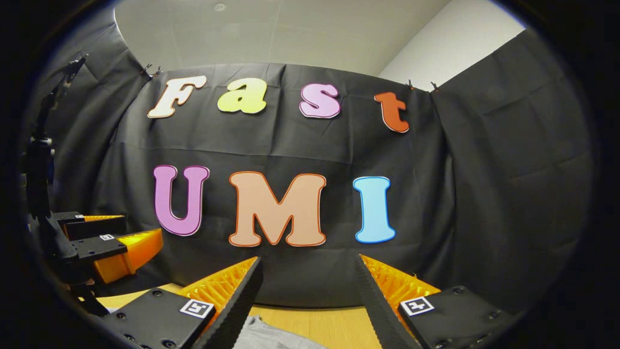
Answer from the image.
Pixel [241, 132] — depth?
Answer: The distance from the camera to pixel [241, 132] comes out to 75.3 centimetres.
What's the z-distance of pixel [263, 254] from the camera?
Answer: Pixel [263, 254] appears at a camera distance of 64.1 centimetres.
Does the gap between the lens and pixel [322, 168] exceed 33 centimetres? Answer yes or no.
Answer: Yes.
